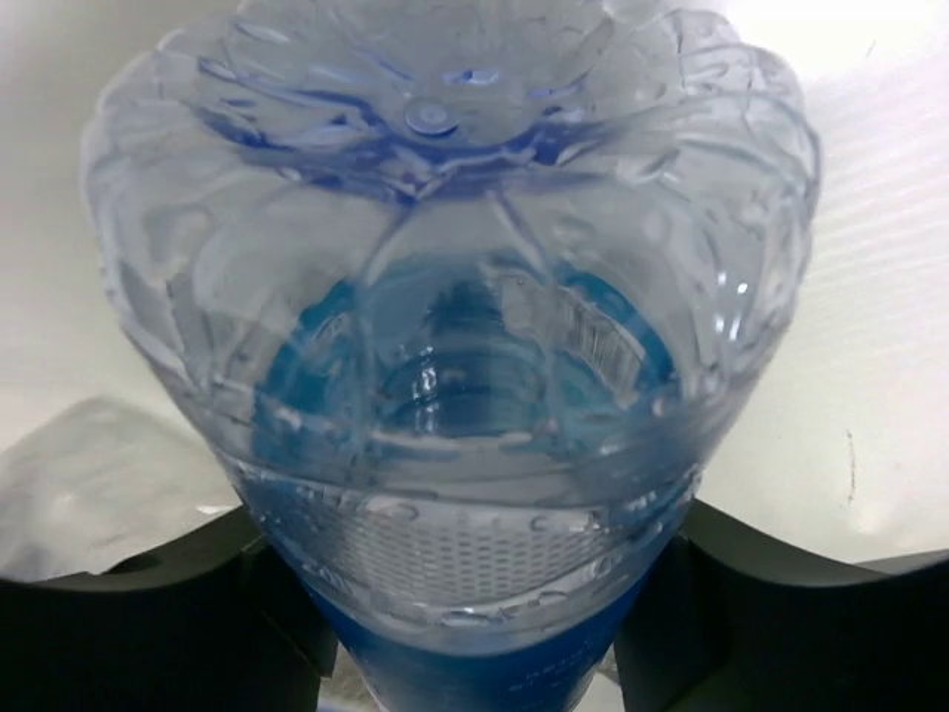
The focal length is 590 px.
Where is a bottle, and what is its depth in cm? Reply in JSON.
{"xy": [455, 263], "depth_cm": 11.5}
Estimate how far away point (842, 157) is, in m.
0.097
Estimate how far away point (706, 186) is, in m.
0.107
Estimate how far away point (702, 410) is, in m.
0.147
